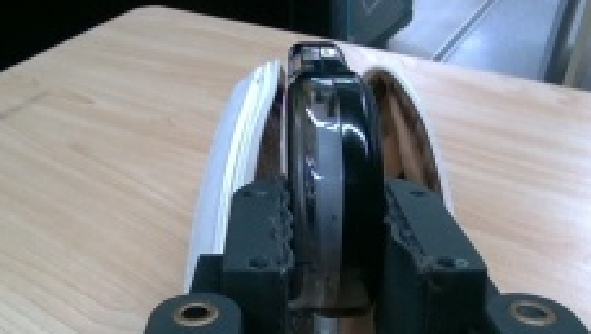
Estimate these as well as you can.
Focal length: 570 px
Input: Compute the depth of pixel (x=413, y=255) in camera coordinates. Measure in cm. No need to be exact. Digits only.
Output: 8
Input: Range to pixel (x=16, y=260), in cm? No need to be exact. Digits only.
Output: 32
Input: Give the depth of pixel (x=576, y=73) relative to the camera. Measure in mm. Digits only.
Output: 1604
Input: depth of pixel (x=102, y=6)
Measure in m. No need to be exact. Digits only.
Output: 1.36
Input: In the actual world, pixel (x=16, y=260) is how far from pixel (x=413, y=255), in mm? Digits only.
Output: 299
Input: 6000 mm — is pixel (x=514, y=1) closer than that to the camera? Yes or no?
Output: yes
